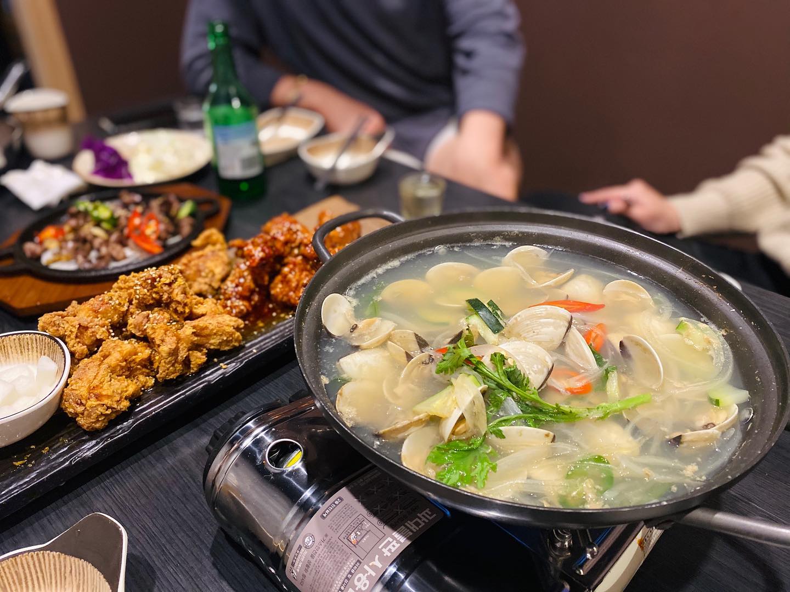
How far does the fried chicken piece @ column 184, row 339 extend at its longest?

90 millimeters

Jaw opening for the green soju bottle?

55 millimeters

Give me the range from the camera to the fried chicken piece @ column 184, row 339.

573 millimeters

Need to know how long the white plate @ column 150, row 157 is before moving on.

177 millimeters

